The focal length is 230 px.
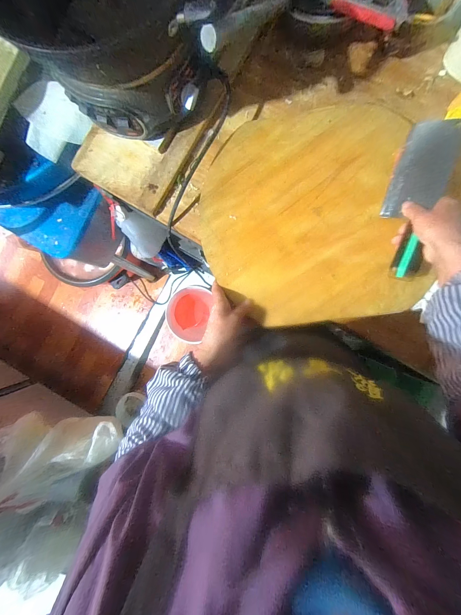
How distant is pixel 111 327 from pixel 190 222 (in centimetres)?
91.3

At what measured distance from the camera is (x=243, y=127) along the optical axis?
40.3 cm

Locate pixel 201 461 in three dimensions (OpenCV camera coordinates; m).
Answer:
(-0.025, 0.135, 0.204)

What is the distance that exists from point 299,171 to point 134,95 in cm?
27.5

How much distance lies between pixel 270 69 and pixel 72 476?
3.562ft

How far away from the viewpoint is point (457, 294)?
27.6 centimetres

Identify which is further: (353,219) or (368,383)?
(353,219)

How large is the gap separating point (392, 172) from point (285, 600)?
0.523 m

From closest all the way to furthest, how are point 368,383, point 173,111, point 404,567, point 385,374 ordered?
point 404,567 < point 368,383 < point 173,111 < point 385,374

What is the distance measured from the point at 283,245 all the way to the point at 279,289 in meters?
0.076

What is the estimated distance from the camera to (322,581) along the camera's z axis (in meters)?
0.123

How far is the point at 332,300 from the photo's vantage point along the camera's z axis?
39.9cm

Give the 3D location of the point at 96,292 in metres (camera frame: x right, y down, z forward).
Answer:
(-0.657, -0.072, 1.136)

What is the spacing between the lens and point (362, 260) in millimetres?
397

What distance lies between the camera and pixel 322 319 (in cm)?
39.9

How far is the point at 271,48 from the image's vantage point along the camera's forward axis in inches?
15.75

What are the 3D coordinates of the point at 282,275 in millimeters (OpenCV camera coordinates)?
(91, -55, 401)

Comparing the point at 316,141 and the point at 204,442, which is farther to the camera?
the point at 316,141

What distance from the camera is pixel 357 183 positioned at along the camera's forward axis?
1.297 ft

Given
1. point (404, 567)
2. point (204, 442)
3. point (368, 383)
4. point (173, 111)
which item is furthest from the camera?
point (173, 111)

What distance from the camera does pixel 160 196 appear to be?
417 millimetres

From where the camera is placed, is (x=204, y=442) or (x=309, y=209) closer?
(x=204, y=442)

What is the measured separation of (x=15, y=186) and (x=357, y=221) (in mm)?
685
